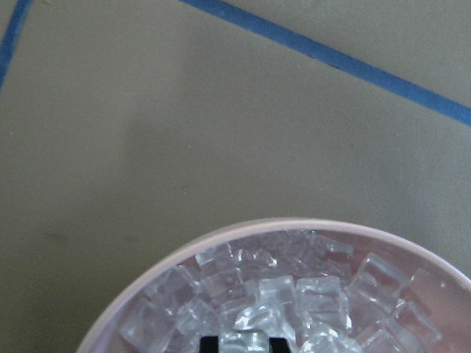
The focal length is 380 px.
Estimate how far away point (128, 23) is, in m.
0.233
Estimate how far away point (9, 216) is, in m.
0.241
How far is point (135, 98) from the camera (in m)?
0.237
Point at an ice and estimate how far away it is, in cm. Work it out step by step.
Position in the image: (321, 298)
Endpoints: (297, 307), (347, 303)
Apparent size = sqrt((347 - 297)^2 + (307 - 303)^2) = 50 px
True size ≈ 2.6 cm
Depth = focal length * true size / apparent size = 380 * 2.6 / 50 = 19.8 cm
